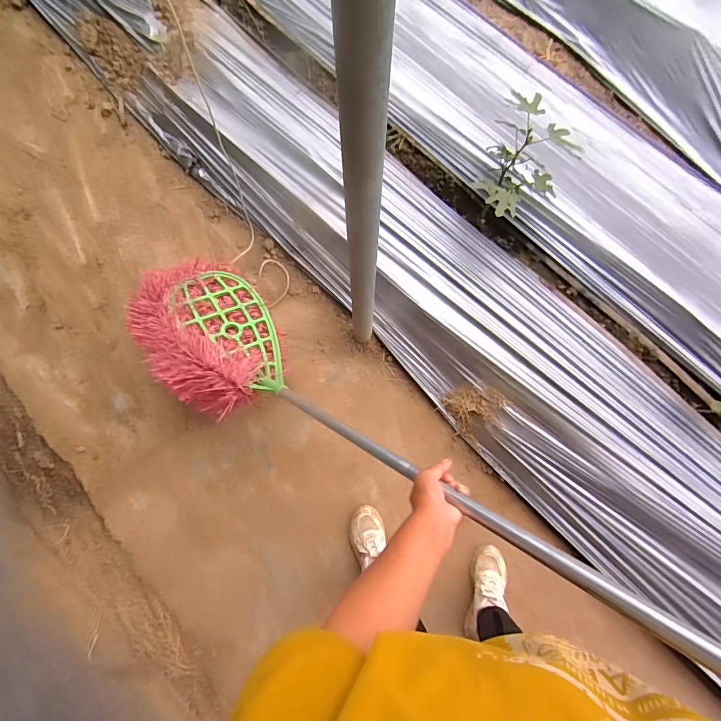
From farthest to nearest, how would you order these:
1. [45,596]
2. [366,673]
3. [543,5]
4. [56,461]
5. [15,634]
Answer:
1. [543,5]
2. [56,461]
3. [45,596]
4. [15,634]
5. [366,673]

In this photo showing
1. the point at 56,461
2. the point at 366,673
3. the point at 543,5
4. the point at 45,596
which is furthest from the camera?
the point at 543,5

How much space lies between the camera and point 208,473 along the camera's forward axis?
4.241ft

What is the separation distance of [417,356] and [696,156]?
1409 mm

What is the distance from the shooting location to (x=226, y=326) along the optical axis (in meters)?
1.13

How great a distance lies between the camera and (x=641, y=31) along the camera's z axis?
150.1 centimetres

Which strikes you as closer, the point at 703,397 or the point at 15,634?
the point at 15,634

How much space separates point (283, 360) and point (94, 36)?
1.55m

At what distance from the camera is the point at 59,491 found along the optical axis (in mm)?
1344

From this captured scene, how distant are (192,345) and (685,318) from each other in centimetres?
147.4

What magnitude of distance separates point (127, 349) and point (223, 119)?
2.821 ft

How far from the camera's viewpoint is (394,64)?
55.08 inches

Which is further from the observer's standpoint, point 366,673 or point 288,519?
point 288,519

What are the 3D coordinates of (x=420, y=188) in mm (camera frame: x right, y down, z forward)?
(204, -584, 1342)

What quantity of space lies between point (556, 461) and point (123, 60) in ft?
7.00

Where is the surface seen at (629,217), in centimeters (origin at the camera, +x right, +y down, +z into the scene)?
(95.5, -50.8, 140.7)

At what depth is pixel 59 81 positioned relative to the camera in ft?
5.07

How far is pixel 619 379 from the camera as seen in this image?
4.083 feet

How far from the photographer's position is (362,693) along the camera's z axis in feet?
0.79

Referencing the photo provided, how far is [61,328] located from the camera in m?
1.41

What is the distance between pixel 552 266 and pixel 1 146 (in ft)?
6.78

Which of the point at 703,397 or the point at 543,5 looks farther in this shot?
the point at 543,5

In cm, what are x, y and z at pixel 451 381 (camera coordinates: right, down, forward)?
(29.5, 7.0, 128.8)
